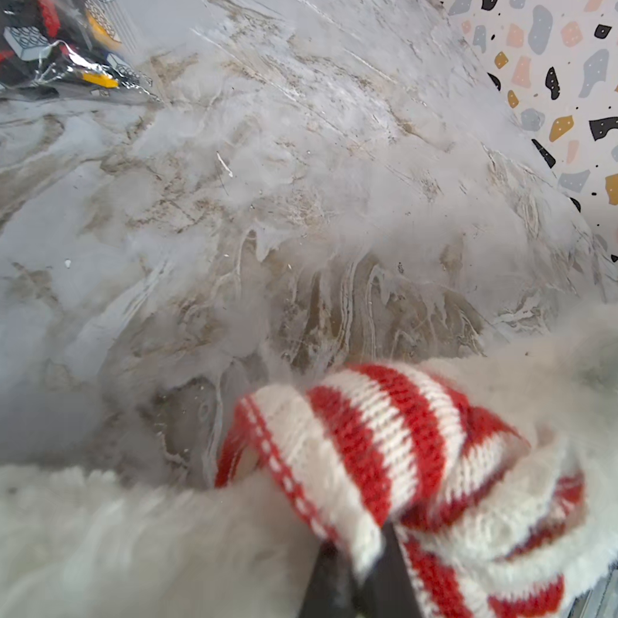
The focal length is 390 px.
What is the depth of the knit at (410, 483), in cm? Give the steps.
Real size ≈ 4.2 cm
Edges: (361, 577), (460, 389)
Apparent size = √((460 − 361)² + (577 − 389)²) = 212 px
Depth = focal length × real size ÷ apparent size = 390 × 4.2 ÷ 212 = 7.7 cm
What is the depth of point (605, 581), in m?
0.29
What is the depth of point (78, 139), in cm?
21.5
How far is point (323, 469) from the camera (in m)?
0.07
